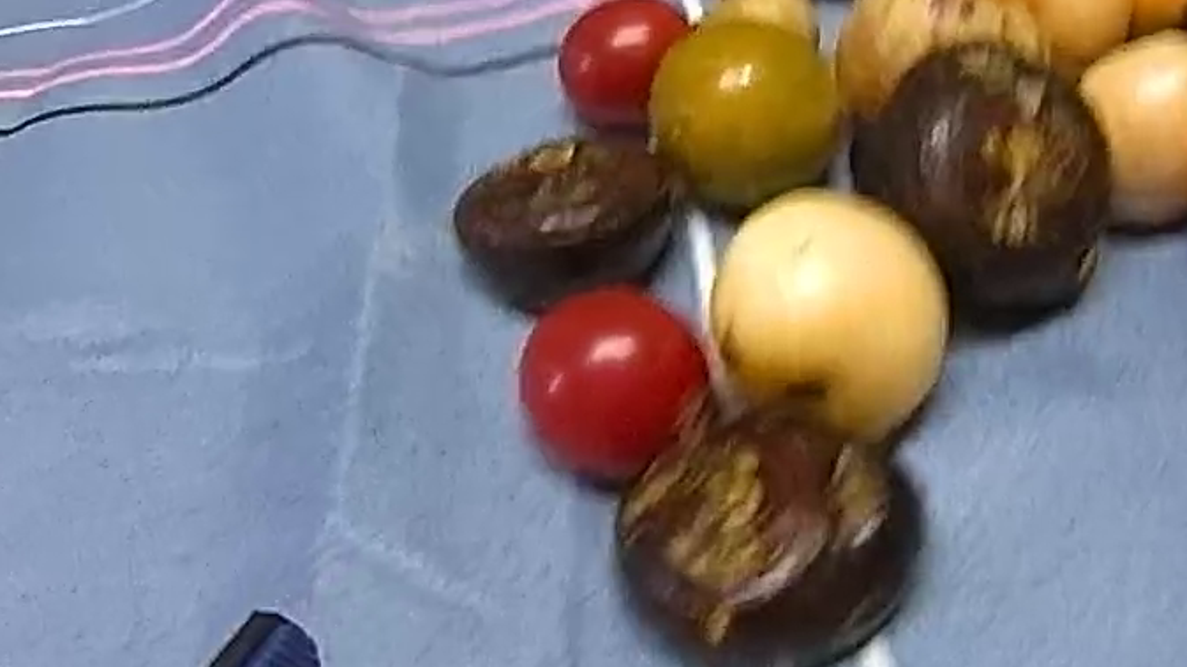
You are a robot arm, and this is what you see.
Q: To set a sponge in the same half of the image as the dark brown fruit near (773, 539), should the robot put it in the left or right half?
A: Right.
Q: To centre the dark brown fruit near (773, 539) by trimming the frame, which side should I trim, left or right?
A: Left.
